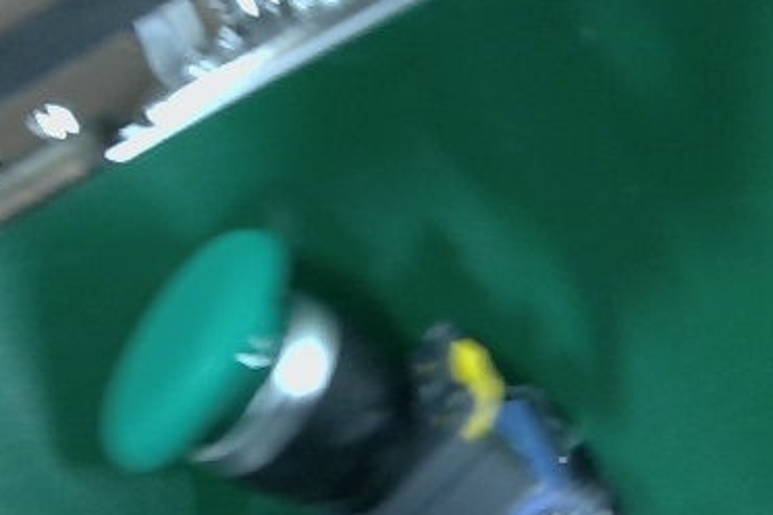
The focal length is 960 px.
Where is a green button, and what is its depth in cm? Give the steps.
Pixel: (194, 362)
Edges: (121, 466), (278, 239)
Span in pixels = √((278 - 121)² + (466 - 239)²) = 276 px
Physical span ≈ 4.3 cm
Distance = focal length · physical span / span in pixels = 960 · 4.3 / 276 = 15.0 cm
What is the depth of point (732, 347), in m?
0.170
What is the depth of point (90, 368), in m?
0.156
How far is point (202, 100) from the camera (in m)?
0.148
